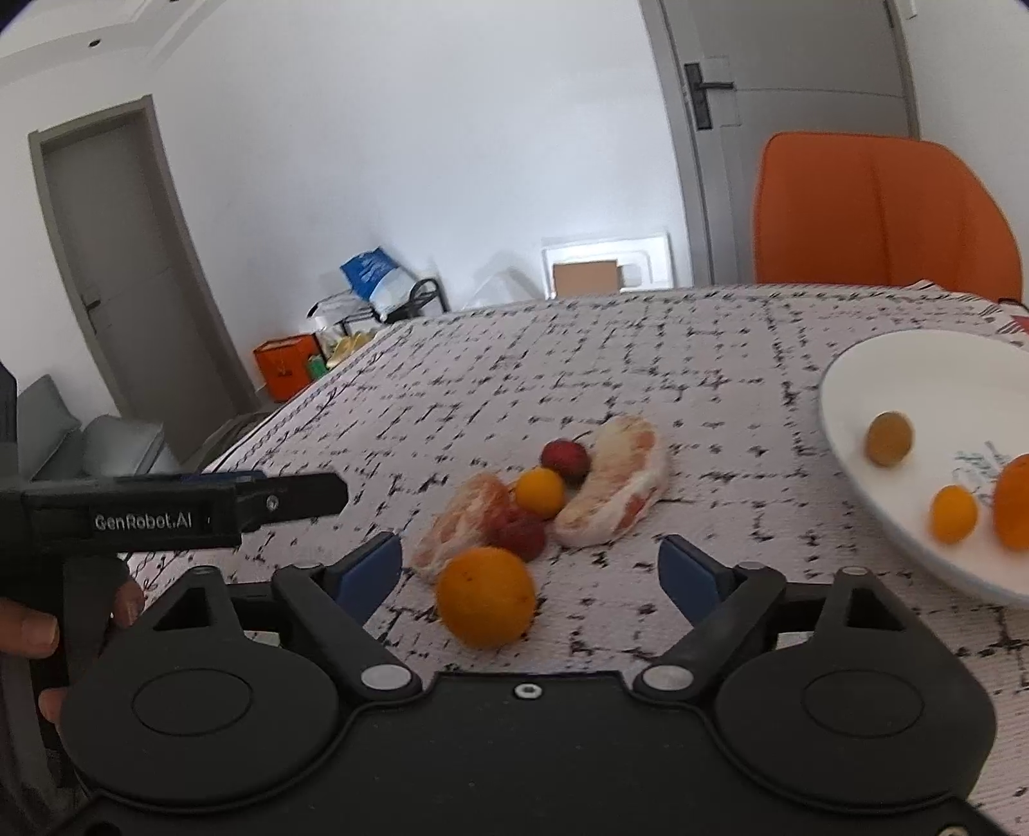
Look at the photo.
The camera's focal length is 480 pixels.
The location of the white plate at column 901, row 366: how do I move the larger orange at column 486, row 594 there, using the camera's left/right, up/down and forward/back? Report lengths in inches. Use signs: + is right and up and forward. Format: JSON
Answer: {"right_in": 9.1, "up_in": 3.6, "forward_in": 2.2}
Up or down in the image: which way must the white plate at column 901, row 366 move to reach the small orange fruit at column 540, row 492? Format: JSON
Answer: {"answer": "down"}
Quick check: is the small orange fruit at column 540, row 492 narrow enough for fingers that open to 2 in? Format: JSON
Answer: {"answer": true}
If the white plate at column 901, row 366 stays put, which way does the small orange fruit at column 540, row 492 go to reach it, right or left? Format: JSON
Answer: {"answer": "right"}
